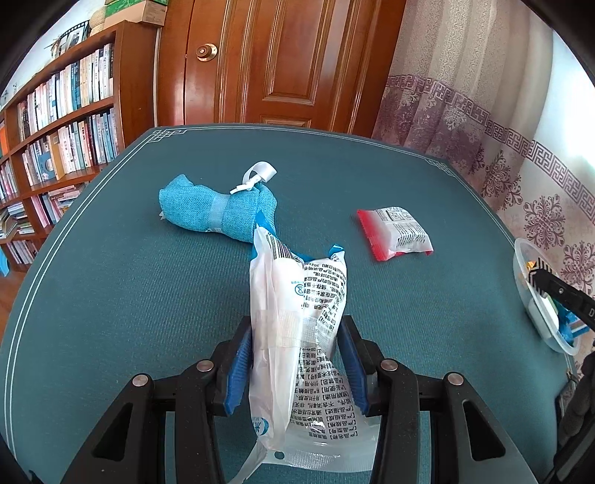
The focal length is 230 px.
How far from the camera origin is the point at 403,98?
460 mm

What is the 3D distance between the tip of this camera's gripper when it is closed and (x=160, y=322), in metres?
0.096

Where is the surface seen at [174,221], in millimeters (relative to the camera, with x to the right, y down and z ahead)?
(-107, -34, 174)

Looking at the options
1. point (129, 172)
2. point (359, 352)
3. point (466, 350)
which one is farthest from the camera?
point (129, 172)

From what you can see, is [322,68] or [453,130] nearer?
[453,130]

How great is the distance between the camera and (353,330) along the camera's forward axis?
0.102 m

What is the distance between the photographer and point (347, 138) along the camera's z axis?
43.4cm

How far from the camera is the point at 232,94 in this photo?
2.021 ft

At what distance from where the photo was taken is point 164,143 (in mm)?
322

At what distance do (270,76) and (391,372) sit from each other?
86.0cm

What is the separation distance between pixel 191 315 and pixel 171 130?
1.426 ft

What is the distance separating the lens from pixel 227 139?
34.8cm

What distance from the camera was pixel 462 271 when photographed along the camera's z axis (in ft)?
0.711

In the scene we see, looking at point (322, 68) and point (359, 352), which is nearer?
point (359, 352)

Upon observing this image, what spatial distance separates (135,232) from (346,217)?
0.719 feet

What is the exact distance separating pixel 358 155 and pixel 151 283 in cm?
37.7

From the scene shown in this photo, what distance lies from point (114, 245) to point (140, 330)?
0.330ft

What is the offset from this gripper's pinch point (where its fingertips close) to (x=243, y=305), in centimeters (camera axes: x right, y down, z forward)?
(-3.8, -0.4, 2.5)

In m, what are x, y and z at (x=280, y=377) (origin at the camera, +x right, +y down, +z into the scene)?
(-0.008, 0.048, 0.086)

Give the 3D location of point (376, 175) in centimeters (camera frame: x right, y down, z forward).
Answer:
(12.4, -13.7, 33.1)

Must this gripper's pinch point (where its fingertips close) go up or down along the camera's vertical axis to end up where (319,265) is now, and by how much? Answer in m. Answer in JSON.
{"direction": "up", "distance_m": 0.033}

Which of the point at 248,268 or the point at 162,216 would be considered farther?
the point at 162,216

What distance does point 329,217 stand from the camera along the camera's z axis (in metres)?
0.234

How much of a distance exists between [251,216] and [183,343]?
0.105 meters

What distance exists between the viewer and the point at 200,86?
0.569 metres

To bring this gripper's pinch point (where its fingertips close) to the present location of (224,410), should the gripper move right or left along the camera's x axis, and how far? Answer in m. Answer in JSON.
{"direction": "left", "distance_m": 0.025}

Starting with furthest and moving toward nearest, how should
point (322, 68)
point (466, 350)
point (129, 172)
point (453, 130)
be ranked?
point (322, 68)
point (453, 130)
point (129, 172)
point (466, 350)
